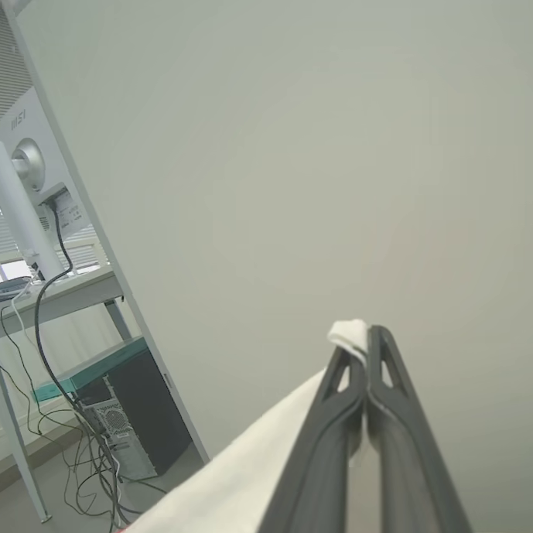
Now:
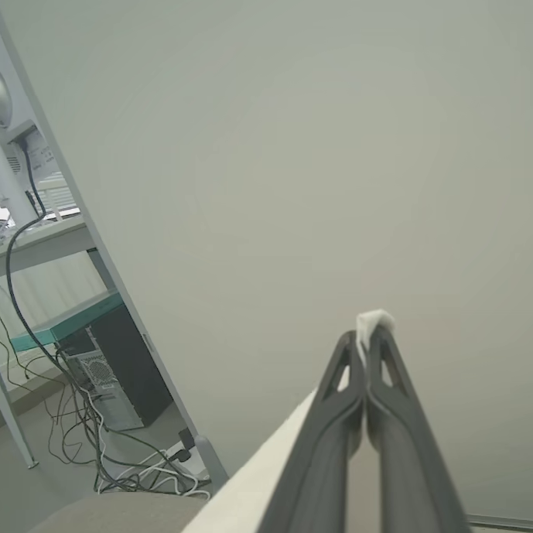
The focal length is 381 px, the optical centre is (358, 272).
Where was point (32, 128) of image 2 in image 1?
[62, 190]
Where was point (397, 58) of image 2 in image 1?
[388, 111]
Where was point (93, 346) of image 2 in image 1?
[110, 395]
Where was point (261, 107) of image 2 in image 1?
[272, 158]
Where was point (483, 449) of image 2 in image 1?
[497, 470]
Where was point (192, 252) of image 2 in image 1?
[211, 292]
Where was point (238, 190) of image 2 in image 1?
[253, 232]
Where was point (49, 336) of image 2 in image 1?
[70, 385]
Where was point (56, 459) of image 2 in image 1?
[70, 514]
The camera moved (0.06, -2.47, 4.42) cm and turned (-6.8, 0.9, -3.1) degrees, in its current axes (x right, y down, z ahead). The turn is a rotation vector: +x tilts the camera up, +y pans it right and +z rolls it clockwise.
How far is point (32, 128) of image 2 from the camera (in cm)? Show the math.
Match in image 1: (62, 190)
Lens distortion: too large to triangulate
Estimated depth ~ 72.4 cm
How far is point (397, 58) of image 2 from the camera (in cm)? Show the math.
Match in image 1: (388, 111)
Lens distortion: small
Without the rotation = (388, 111) rotated by (6.8, -0.9, 3.1) degrees = (394, 57)
Parallax in x = 394 - 397 = -3 px, too small to triangulate
Estimated depth ~ 40.2 cm
